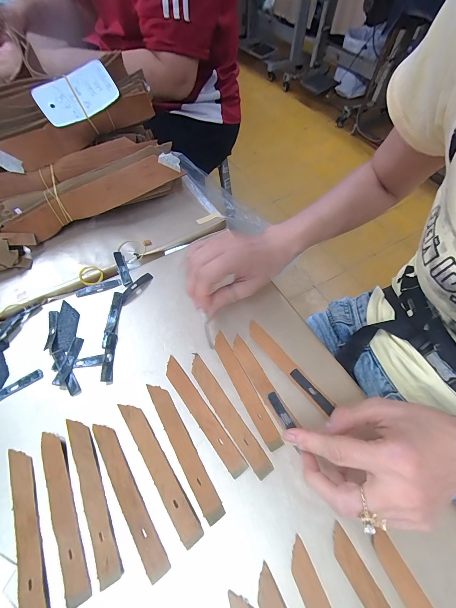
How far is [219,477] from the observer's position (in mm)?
227

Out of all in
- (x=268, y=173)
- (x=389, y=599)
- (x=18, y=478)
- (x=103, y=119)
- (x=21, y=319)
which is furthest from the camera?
(x=268, y=173)

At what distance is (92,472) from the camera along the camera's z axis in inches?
8.87

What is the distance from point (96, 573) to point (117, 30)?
0.976 m

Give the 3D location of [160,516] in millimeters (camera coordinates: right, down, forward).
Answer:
(-54, 170, 210)

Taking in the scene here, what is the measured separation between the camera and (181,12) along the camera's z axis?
48.7 centimetres

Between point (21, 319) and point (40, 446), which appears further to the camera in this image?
point (21, 319)

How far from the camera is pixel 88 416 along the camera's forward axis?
0.250 metres

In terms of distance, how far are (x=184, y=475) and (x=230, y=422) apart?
5.8 centimetres

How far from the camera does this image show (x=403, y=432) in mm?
182

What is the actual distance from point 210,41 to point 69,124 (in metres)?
0.415

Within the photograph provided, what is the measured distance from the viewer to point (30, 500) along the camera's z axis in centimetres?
21.3

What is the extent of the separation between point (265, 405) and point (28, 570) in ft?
0.709

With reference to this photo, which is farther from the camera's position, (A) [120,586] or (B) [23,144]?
(B) [23,144]

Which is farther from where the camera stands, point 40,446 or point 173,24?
point 173,24

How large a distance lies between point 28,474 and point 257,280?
269 millimetres

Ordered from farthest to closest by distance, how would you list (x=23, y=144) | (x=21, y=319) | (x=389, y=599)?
(x=23, y=144), (x=21, y=319), (x=389, y=599)

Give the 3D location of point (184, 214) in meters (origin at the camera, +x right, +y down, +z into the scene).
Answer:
(-0.067, -0.135, 0.399)

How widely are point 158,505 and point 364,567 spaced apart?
0.165 m

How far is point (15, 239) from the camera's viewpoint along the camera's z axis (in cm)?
32.9

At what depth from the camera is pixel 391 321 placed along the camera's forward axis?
0.336m

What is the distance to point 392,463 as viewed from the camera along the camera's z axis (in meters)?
0.165

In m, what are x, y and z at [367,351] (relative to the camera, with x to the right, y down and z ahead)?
(0.189, 0.065, 0.355)
